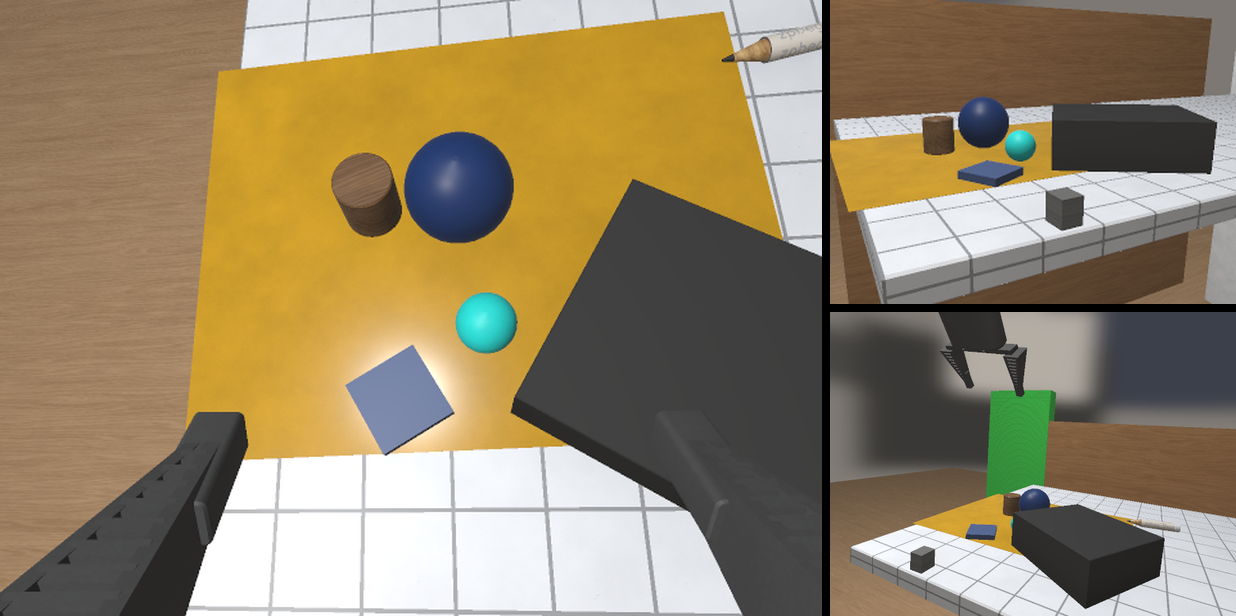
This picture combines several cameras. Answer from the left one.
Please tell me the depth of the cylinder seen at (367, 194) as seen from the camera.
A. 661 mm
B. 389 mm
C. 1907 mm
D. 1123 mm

B

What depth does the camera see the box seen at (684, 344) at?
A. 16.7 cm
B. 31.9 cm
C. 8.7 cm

B

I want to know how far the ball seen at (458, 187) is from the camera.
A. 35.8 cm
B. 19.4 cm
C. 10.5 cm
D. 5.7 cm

A

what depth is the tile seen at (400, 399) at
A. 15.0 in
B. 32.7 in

A

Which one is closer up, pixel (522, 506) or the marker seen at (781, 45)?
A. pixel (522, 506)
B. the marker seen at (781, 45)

A

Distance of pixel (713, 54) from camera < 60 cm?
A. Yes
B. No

A

